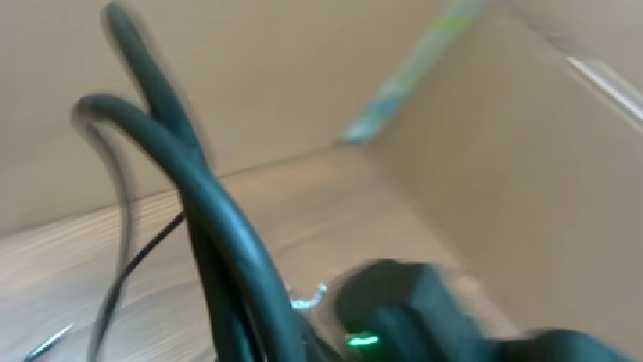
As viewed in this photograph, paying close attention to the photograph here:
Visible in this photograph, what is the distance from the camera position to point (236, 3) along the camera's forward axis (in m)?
0.512

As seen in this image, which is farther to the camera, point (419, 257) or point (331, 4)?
point (419, 257)

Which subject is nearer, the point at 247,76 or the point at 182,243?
the point at 247,76

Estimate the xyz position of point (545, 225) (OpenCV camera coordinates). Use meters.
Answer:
(0.425, 0.084, 0.904)

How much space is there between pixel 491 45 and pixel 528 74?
91 mm

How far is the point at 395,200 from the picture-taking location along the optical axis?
106.1 cm

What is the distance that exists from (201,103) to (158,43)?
138mm

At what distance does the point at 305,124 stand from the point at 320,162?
0.154 meters

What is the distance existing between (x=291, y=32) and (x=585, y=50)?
520mm

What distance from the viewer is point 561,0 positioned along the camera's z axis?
2.646 ft

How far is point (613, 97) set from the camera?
2.593ft

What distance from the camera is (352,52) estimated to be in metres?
0.773

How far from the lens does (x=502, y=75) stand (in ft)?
2.938

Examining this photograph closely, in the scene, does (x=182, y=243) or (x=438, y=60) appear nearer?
(x=182, y=243)

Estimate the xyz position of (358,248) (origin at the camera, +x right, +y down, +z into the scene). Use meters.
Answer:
(0.069, 0.132, 0.890)

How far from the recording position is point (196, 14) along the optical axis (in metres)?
0.486

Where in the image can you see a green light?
(363,340)

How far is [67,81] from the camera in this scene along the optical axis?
438 millimetres
